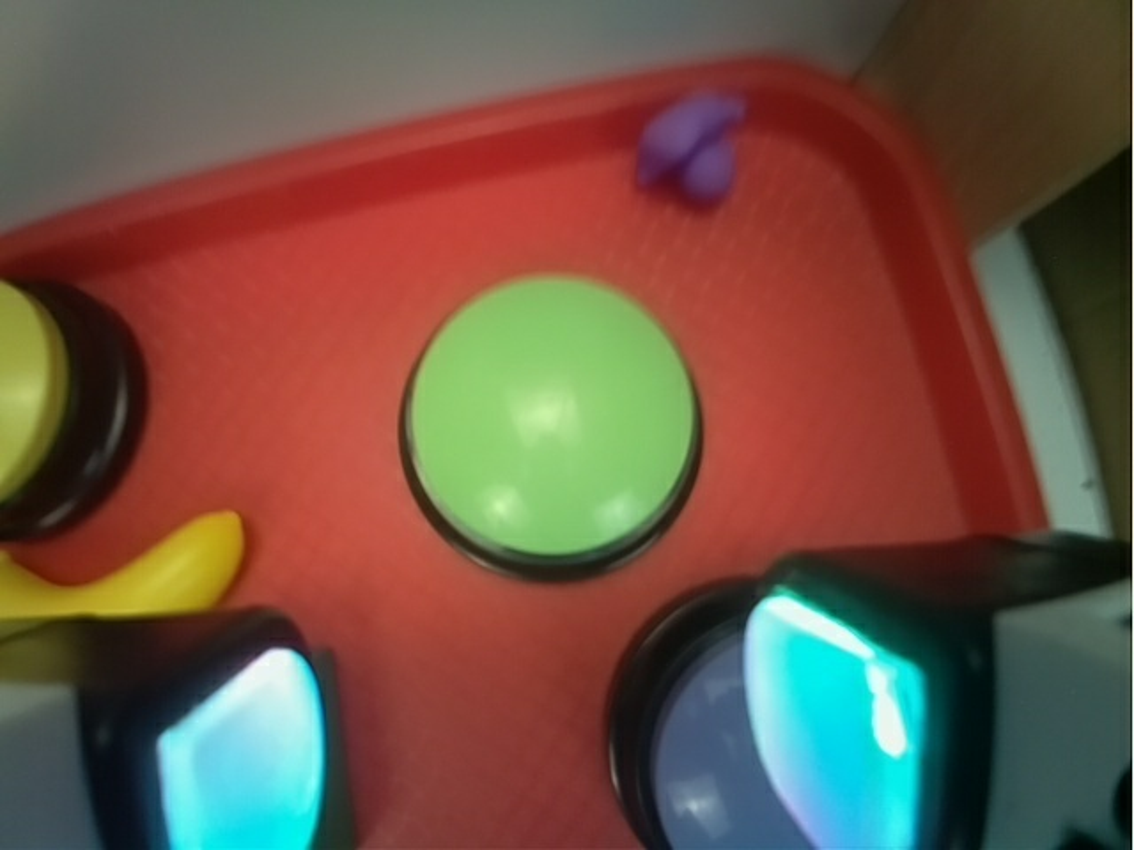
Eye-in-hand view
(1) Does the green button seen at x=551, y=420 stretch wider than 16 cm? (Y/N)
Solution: N
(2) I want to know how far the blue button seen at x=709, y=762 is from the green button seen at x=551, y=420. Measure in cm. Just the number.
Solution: 8.9
